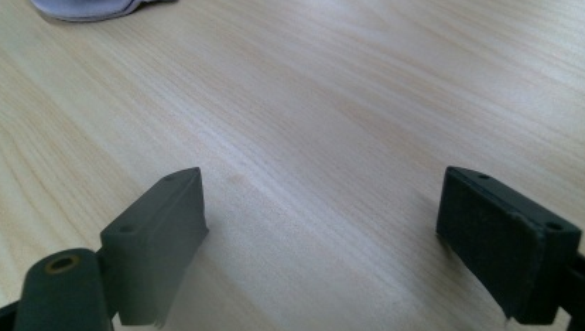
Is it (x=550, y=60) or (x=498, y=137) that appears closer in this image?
(x=498, y=137)

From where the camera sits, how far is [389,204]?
4.25 inches

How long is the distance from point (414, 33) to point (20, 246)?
7.23 inches

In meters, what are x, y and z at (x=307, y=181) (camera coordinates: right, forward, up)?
(0.005, 0.112, -0.006)

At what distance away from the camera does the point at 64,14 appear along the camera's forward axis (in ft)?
0.505

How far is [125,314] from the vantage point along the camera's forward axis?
0.206 feet

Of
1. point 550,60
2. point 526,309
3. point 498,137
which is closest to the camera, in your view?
point 526,309

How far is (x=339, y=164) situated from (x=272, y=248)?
40 millimetres

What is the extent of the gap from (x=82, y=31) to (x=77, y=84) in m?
0.036

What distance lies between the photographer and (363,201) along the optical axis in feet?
0.356

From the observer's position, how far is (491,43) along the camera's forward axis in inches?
5.81

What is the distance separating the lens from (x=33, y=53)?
147 mm

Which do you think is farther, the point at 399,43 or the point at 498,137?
the point at 399,43

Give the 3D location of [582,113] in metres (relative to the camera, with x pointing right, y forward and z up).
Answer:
(0.121, 0.127, 0.022)

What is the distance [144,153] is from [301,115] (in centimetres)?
6.4

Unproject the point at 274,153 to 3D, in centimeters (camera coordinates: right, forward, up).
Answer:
(-0.7, 11.8, 0.5)

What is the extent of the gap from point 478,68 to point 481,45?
16 mm

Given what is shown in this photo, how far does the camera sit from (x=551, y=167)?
0.377 ft

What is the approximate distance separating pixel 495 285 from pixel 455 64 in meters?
0.107

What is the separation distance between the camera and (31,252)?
0.101 m

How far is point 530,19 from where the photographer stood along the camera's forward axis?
15.6 cm

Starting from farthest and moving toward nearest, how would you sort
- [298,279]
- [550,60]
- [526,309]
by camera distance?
[550,60] > [298,279] > [526,309]

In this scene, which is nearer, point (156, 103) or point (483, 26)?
point (156, 103)
